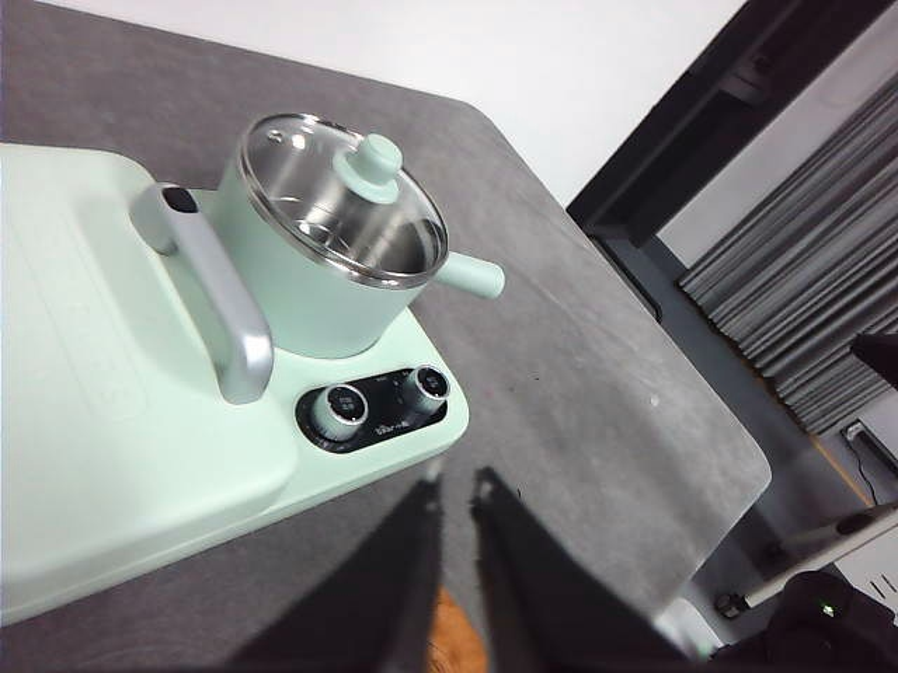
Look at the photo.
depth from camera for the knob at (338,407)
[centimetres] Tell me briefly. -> 40.5 centimetres from the camera.
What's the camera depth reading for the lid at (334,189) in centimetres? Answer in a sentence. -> It's roughly 42.0 centimetres from the lens.
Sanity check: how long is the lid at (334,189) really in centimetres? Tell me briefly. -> Around 15.5 centimetres long.
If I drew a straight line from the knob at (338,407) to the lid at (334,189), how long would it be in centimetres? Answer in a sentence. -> They're about 14.3 centimetres apart.
